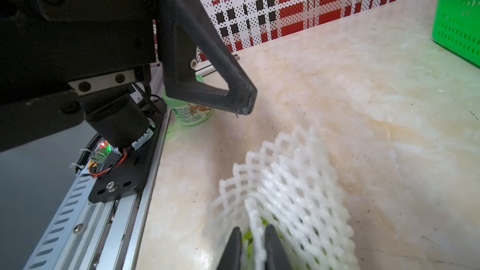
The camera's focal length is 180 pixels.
For this frame, decide whether the end effector is aligned with the small green tub at (190, 114) to within 4.4 cm.
No.
